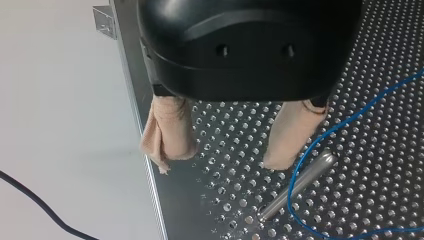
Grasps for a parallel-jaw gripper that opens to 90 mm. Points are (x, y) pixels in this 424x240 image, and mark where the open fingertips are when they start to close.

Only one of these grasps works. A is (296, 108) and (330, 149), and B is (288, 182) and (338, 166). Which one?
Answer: B

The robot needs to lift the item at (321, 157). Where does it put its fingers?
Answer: [[276, 136], [342, 202]]

